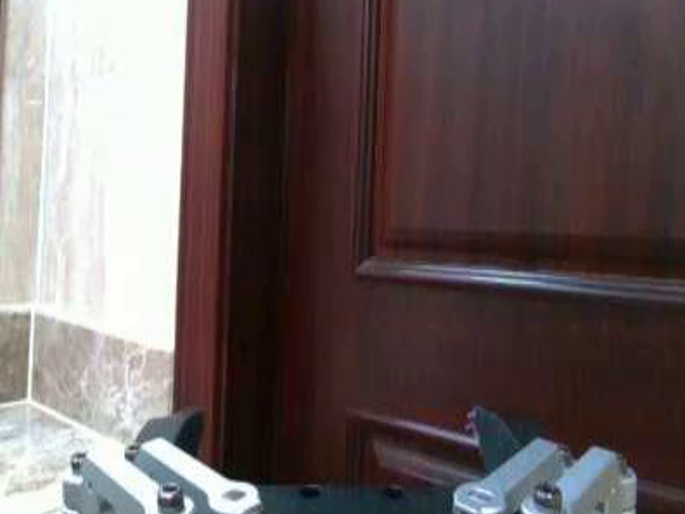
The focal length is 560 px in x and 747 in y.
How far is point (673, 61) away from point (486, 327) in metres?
0.253

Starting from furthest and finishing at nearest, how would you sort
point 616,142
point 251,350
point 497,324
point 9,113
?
point 9,113 > point 251,350 > point 497,324 > point 616,142

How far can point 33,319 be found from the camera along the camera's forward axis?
35.48 inches

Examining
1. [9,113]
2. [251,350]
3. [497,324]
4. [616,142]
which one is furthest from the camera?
[9,113]

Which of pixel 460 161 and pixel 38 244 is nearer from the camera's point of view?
pixel 460 161

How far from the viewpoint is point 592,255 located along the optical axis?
0.552 m

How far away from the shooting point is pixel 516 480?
0.145m

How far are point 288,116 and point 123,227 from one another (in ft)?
0.889

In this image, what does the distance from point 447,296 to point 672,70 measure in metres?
0.266

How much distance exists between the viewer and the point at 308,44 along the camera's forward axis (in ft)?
2.435

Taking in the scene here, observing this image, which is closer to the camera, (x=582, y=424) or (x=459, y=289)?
(x=582, y=424)

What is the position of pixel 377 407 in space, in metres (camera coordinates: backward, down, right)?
(-0.676, 0.133, 0.040)

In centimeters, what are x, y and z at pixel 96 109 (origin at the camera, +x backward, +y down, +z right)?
(-84.6, -17.2, -38.5)

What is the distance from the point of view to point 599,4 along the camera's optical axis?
55.2cm

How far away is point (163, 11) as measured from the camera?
30.32 inches

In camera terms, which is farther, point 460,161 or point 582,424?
point 460,161

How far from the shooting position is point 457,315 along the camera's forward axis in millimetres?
626

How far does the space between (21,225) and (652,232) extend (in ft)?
2.948

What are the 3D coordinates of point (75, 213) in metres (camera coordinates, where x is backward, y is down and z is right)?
(-0.869, -0.052, -0.427)

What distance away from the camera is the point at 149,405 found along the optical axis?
2.398 feet

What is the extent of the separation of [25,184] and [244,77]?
46.7 cm

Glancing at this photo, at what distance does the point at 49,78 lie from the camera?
36.33 inches

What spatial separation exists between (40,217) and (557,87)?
2.653 ft
